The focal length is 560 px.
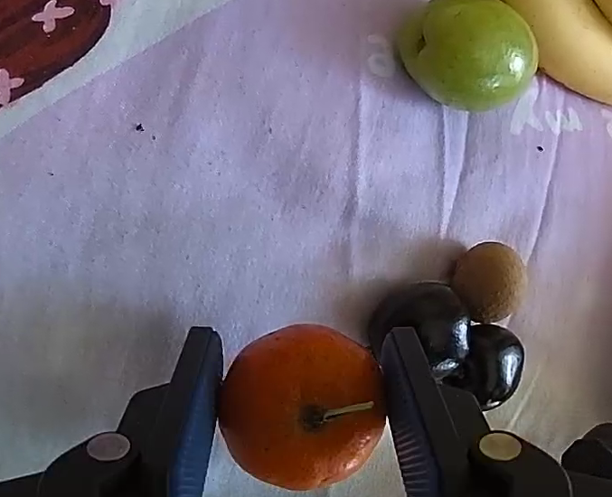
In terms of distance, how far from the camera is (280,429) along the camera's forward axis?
0.110 metres

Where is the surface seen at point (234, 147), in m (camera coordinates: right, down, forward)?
(-0.020, -0.027, 0.149)

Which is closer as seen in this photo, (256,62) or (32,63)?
(32,63)

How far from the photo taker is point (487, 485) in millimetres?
77

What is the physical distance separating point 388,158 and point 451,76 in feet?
0.105

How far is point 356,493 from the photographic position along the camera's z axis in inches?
6.16

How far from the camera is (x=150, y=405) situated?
0.096 m

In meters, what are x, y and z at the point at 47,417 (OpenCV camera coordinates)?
(-0.064, 0.043, 0.124)

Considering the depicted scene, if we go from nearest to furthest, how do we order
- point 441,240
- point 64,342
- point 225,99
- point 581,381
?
point 64,342 < point 225,99 < point 441,240 < point 581,381

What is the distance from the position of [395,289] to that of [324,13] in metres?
0.089

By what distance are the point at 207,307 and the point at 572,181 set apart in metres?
0.152

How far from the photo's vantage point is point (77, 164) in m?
0.132

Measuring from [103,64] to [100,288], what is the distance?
59 millimetres

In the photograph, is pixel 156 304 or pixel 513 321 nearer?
pixel 156 304

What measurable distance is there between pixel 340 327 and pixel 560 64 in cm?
13.7

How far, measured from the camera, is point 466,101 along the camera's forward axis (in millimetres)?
165

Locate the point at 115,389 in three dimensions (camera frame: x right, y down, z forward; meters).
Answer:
(-0.048, 0.036, 0.132)

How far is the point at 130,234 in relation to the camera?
13.6cm

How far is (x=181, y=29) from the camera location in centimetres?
14.4

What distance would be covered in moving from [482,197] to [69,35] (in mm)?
141

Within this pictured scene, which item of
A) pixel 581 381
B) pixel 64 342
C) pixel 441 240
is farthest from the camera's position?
pixel 581 381

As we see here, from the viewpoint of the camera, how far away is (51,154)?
129mm

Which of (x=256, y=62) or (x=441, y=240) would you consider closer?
(x=256, y=62)
